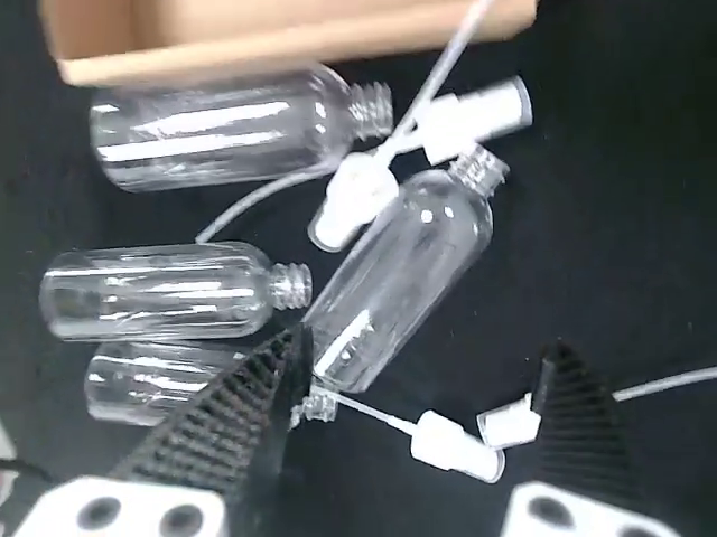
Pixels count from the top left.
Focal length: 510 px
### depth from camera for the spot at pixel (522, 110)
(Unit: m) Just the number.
0.199

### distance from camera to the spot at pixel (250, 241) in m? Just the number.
0.238

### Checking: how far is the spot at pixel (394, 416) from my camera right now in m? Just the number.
0.260

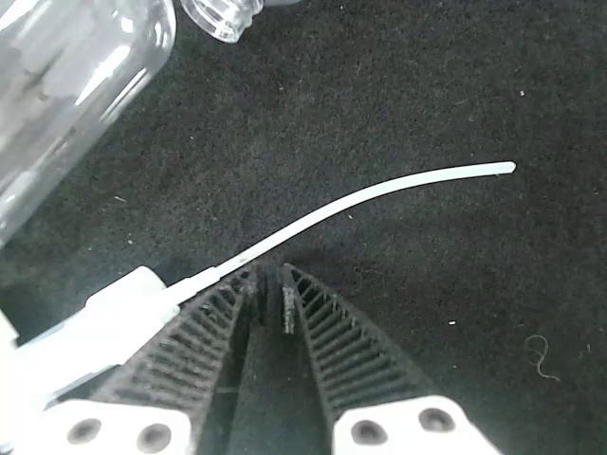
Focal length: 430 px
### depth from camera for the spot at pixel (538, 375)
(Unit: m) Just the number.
0.138

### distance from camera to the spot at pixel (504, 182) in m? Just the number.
0.143

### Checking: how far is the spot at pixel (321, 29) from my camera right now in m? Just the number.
0.143

